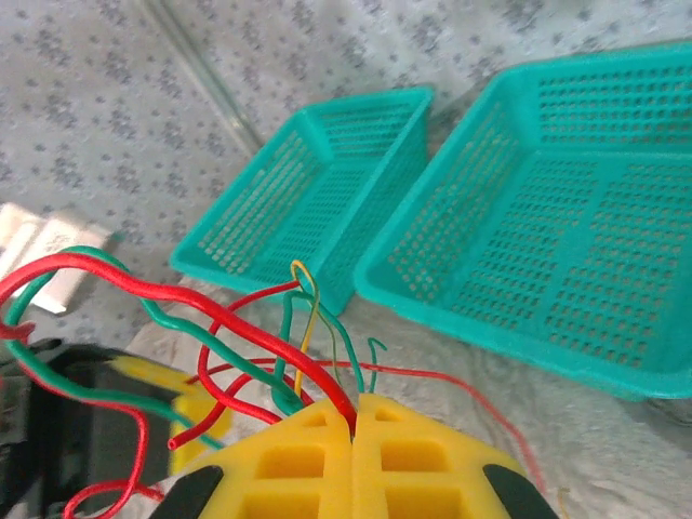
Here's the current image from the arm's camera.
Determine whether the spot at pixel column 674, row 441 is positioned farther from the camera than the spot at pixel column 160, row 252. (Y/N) N.
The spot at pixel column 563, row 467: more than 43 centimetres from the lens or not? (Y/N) N.
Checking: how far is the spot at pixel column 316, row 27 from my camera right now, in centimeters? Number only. 59.6
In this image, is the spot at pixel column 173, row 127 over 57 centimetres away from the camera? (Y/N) Y.
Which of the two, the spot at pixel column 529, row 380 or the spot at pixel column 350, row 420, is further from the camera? spot at pixel column 529, row 380
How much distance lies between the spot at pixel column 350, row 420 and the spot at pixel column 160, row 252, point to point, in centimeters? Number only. 75.0
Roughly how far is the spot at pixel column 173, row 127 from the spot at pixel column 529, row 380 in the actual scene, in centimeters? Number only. 68.9
